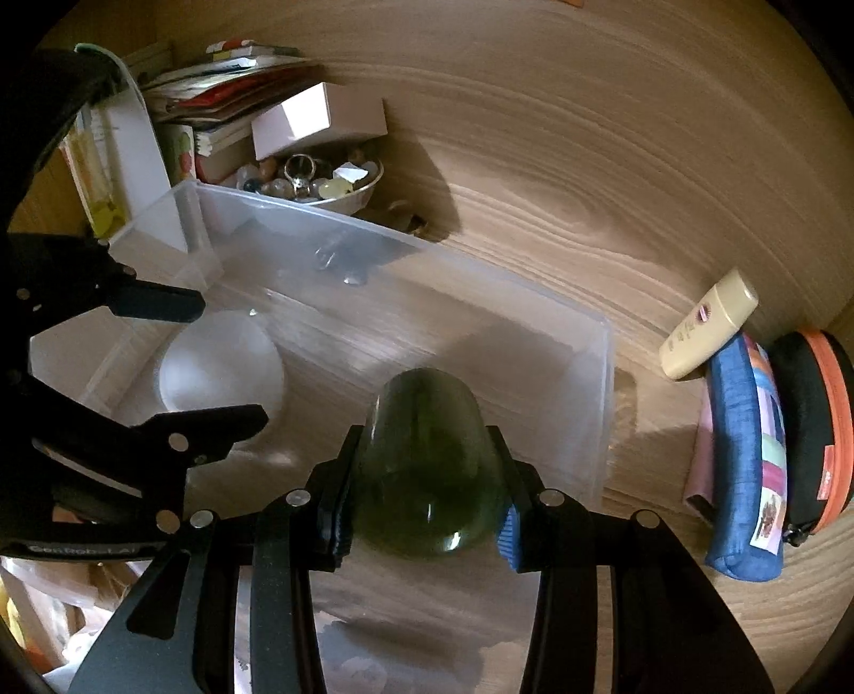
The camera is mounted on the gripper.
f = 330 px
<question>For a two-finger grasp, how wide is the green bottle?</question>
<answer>roughly 4.2 cm</answer>
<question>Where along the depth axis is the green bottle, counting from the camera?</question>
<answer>roughly 8.0 cm</answer>
